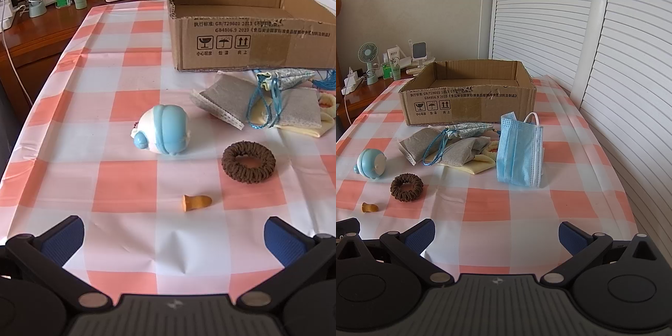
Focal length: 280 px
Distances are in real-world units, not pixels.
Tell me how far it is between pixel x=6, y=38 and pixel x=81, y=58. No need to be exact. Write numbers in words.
four hundred thirty-eight millimetres
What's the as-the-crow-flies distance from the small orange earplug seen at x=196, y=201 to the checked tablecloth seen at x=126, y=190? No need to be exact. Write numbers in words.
sixty-four millimetres
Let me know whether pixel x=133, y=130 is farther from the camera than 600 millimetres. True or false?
false
